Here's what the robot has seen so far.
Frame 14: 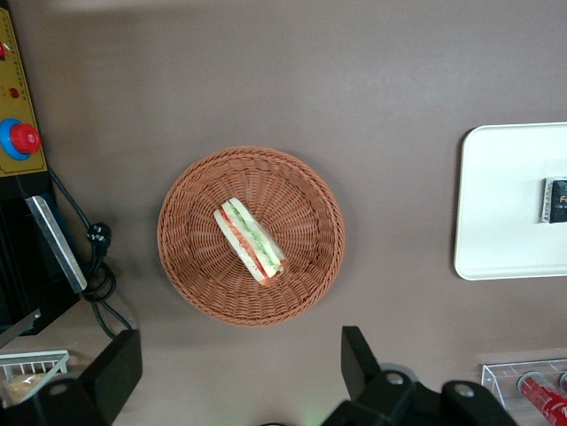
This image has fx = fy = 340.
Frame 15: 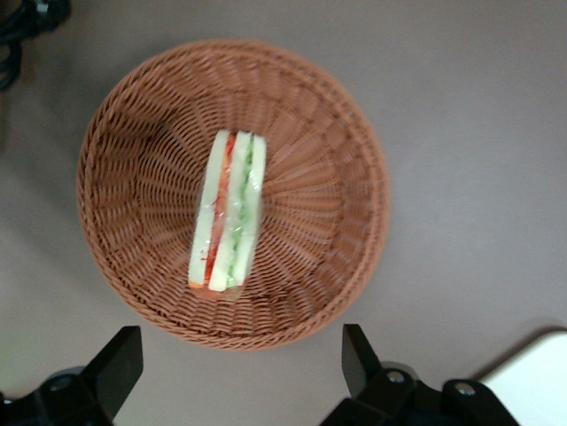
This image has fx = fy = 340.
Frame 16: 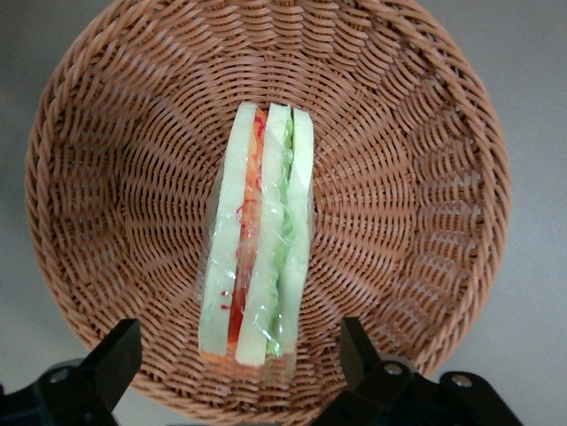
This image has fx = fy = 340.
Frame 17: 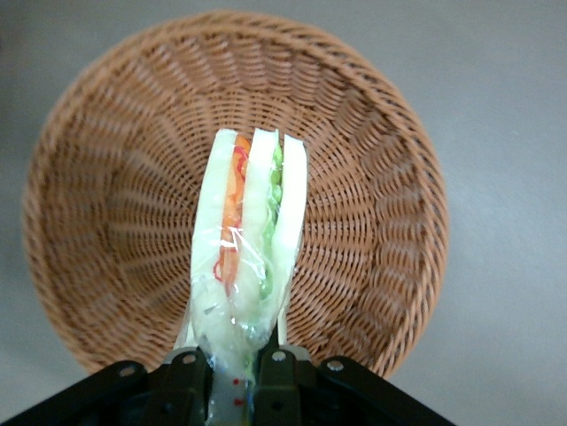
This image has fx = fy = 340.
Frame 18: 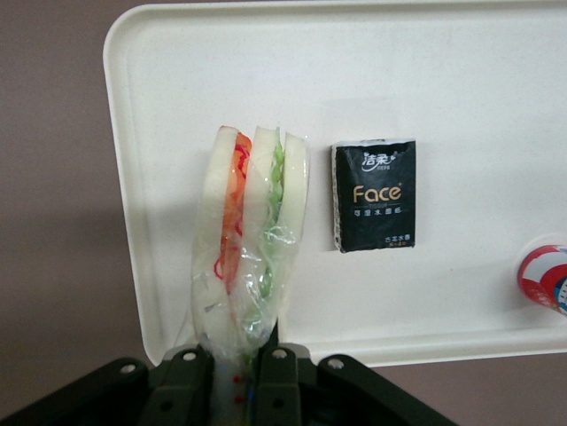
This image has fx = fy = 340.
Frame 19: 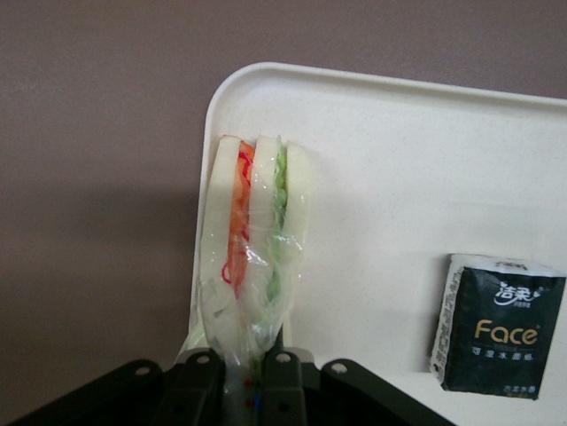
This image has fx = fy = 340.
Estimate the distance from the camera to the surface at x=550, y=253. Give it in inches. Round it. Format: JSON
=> {"value_in": 8}
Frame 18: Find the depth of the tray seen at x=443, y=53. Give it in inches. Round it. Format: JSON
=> {"value_in": 9}
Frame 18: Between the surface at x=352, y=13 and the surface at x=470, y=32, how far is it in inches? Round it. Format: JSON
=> {"value_in": 3}
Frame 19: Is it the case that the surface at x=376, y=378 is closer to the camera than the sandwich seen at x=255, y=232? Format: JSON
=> {"value": true}
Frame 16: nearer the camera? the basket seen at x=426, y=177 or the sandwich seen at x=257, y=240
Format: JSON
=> {"value": "sandwich"}
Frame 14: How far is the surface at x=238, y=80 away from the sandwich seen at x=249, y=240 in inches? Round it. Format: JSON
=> {"value_in": 10}
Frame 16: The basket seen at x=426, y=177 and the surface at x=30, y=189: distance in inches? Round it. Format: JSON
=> {"value_in": 10}
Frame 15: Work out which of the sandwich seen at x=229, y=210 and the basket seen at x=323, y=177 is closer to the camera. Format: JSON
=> {"value": "sandwich"}
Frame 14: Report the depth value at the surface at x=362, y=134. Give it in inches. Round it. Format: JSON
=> {"value_in": 22}
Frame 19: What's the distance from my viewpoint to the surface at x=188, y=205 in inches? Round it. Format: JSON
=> {"value_in": 8}
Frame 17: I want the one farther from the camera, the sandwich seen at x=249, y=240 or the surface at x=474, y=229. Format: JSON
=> {"value": "surface at x=474, y=229"}
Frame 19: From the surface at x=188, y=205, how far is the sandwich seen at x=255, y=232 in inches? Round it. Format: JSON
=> {"value_in": 3}
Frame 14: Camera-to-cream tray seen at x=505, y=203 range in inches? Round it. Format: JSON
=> {"value_in": 23}
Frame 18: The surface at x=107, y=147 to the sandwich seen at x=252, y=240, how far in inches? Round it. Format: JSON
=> {"value_in": 6}
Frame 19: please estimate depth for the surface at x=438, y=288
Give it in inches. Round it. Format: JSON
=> {"value_in": 8}
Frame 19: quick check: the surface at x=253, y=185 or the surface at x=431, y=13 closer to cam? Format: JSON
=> {"value": "surface at x=253, y=185"}
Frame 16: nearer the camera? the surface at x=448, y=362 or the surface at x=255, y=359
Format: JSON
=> {"value": "surface at x=255, y=359"}
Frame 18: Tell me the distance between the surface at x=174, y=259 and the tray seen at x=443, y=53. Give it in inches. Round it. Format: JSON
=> {"value_in": 10}
